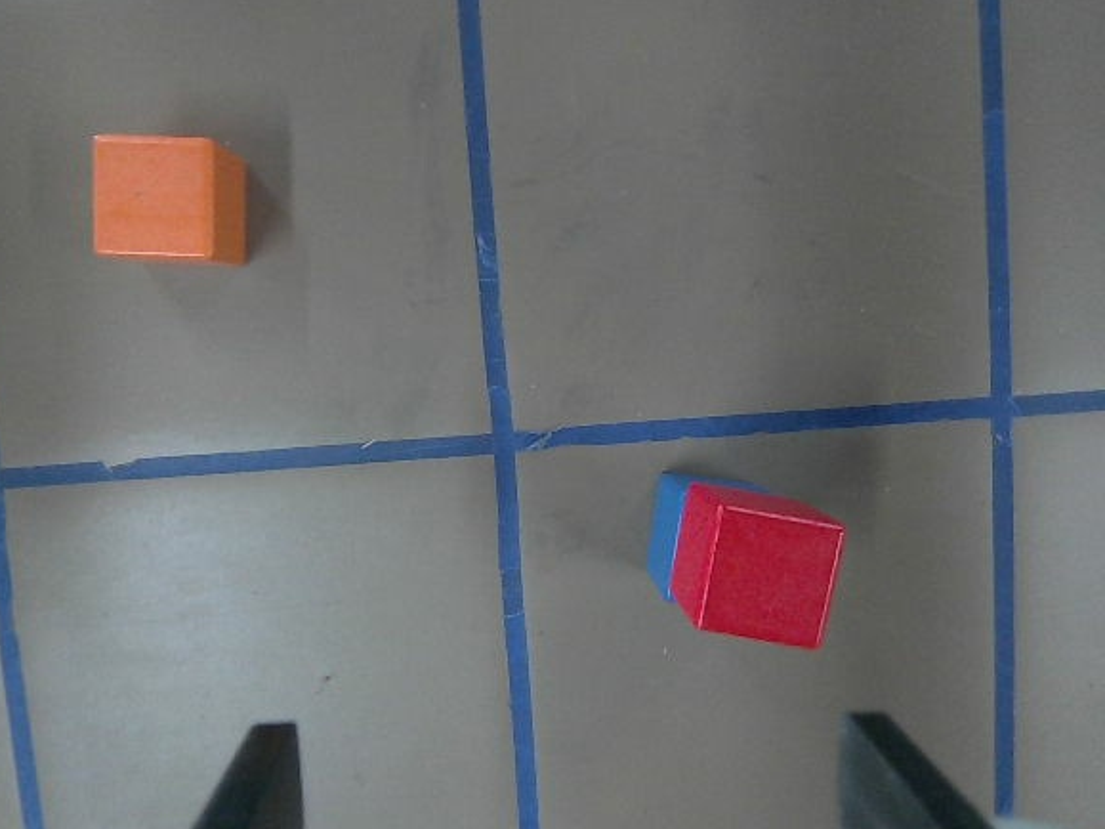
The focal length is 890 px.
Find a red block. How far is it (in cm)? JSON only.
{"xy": [754, 573], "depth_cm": 32.9}
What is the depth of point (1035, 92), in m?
0.40
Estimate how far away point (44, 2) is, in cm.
39.9
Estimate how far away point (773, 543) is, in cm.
32.8
